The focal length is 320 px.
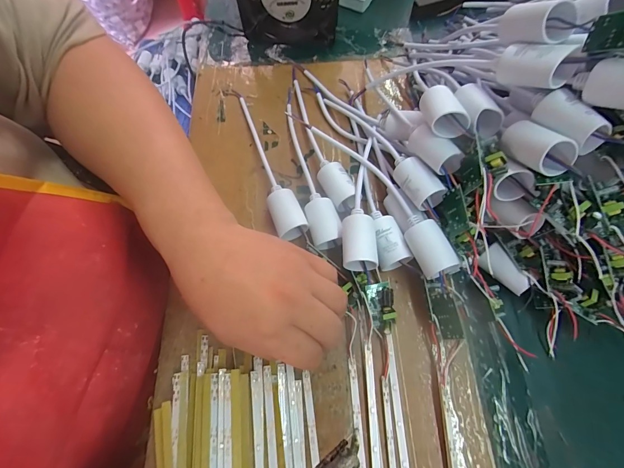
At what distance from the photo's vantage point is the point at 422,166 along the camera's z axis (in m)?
0.27

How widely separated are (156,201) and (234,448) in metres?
0.19

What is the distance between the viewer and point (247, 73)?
16.09 inches

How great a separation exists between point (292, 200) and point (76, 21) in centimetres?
22.0

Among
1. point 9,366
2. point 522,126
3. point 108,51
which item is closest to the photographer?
point 9,366

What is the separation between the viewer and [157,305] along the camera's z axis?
0.27 meters

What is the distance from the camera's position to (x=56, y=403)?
0.696 ft

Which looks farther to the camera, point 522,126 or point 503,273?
point 503,273

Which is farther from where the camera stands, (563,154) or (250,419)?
(250,419)

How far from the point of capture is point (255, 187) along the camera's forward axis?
33.6cm

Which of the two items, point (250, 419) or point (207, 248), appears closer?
point (207, 248)

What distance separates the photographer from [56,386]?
0.700ft

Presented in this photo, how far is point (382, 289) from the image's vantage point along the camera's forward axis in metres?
0.27

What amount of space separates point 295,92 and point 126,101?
18.8cm

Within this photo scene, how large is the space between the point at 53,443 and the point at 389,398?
0.23 m

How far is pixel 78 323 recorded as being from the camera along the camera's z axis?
0.22 meters

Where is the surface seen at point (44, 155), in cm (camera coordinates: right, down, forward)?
(-21.8, -6.3, 25.8)

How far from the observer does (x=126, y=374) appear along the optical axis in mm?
243

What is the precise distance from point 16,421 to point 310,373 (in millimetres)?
193

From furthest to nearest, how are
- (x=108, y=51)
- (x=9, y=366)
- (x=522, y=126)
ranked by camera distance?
(x=108, y=51) > (x=522, y=126) > (x=9, y=366)

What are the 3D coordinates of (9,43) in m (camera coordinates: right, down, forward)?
(-0.201, -0.126, 0.211)

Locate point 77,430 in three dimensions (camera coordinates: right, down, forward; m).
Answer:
(-0.161, 0.135, 0.218)

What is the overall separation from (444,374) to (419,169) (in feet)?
0.55
